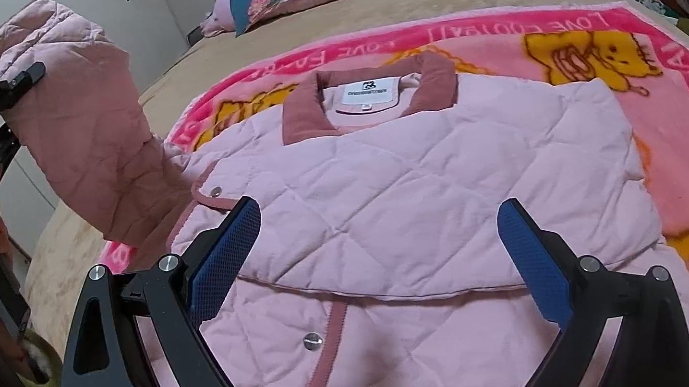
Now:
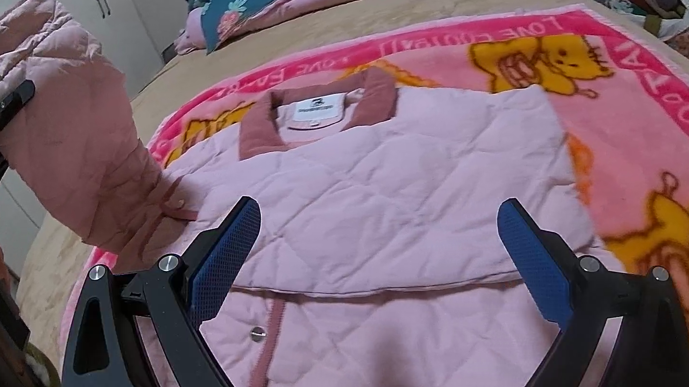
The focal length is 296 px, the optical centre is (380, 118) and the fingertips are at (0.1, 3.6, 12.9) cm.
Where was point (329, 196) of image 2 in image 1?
[400, 187]
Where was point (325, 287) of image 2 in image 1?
[401, 289]
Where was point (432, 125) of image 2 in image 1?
[508, 114]
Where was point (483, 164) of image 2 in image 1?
[563, 156]
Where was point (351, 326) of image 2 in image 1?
[426, 332]
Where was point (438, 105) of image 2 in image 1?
[504, 93]
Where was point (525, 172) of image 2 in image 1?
[604, 166]
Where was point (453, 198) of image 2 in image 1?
[536, 191]
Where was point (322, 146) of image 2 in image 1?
[385, 132]
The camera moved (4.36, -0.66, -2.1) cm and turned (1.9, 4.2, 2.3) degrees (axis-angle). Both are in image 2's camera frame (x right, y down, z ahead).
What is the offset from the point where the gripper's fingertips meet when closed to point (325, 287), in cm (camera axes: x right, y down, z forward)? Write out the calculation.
Match in image 1: (401, 289)
Lens distortion: too large to triangulate
Depth by eye ~ 18.0 cm
Right of the camera ~ -3.8 cm
Down from the camera ~ 11.8 cm
From the fingertips = (right, down, depth) - fingertips = (-3.8, 11.8, 18.0) - (0.1, 3.6, 12.9) = (-3.9, 8.2, 5.1) cm
Between the fingers? no
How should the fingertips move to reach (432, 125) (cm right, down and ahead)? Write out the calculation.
Match in image 1: (508, 114)
Lens distortion: too large to triangulate
Depth by eye ~ 27.7 cm
Right of the camera = (x - centre x) * depth / focal length = (432 - 380) * 27.7 / 296 = 4.9 cm
Down from the camera = (y - centre y) * depth / focal length = (125 - 118) * 27.7 / 296 = 0.7 cm
From the fingertips = (right, down, depth) - fingertips = (4.9, 0.7, 27.7) - (0.1, 3.6, 12.9) = (4.8, -2.9, 14.8) cm
Between the fingers? no
